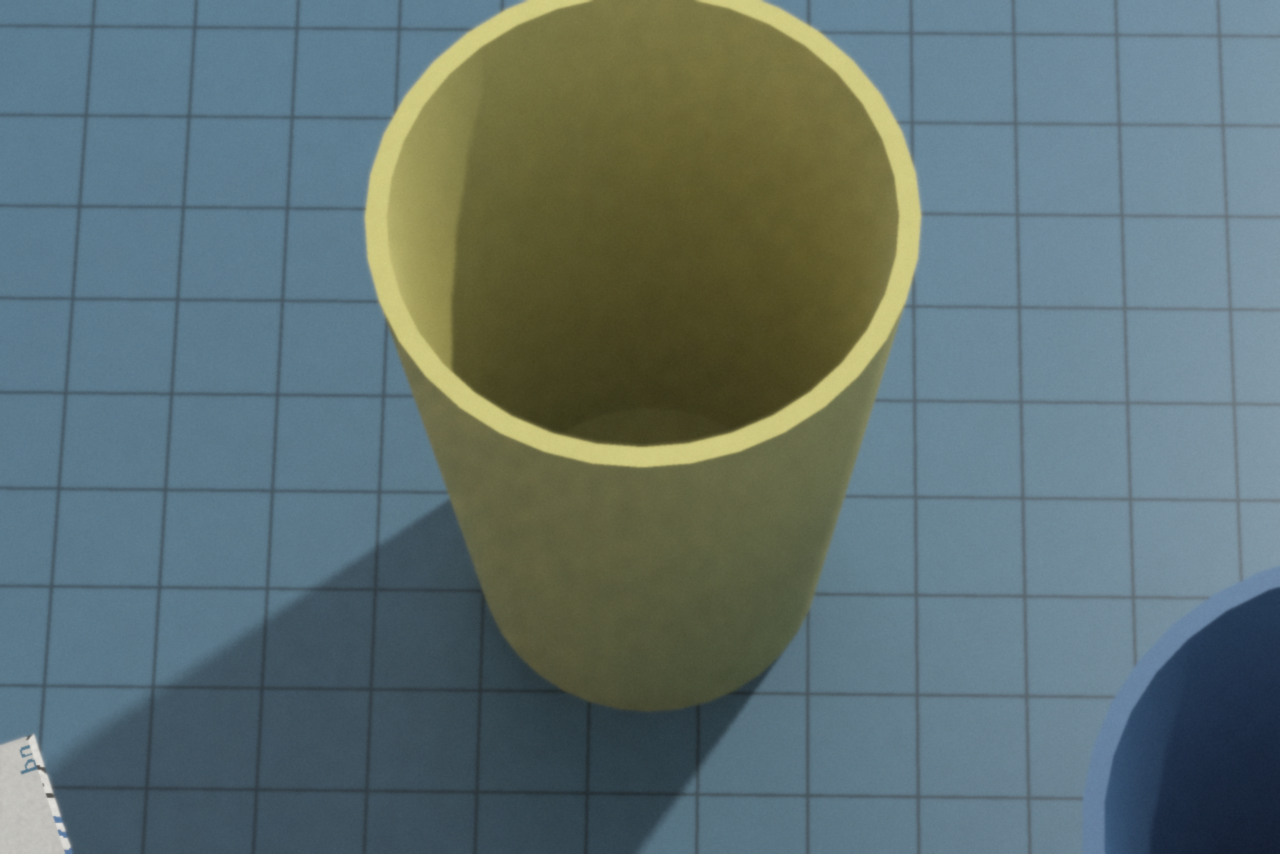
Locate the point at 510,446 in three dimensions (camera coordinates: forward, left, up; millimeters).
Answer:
(687, 18, -3)

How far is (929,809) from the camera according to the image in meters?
0.781

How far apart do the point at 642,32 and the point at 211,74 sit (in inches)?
5.44

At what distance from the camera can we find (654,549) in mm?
714

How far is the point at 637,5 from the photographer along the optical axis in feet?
2.349

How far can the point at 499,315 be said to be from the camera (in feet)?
2.508

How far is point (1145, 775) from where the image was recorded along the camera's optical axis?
28.27 inches

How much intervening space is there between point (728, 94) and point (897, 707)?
0.368 feet

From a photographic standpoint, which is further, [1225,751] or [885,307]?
[1225,751]

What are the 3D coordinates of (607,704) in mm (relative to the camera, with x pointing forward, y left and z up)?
(788, 5, -43)

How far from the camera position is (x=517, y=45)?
0.716 metres

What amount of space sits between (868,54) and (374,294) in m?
0.093

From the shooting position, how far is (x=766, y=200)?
747mm

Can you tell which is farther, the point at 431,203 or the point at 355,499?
the point at 355,499

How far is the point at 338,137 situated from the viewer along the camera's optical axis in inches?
32.83

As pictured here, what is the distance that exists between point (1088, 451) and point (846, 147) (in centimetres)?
10.8

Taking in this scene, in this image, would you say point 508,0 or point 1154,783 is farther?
point 508,0
